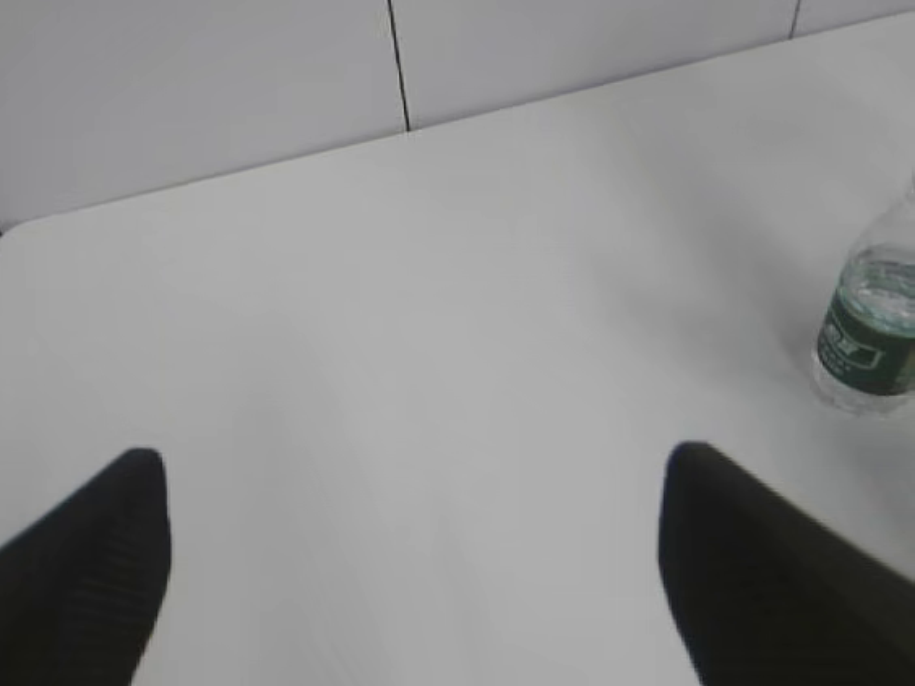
> Compared with the jaws, is the bottle on the left or the right?
Right.
> How far ahead along the tool axis is the bottle from the TCP?
306 millimeters.
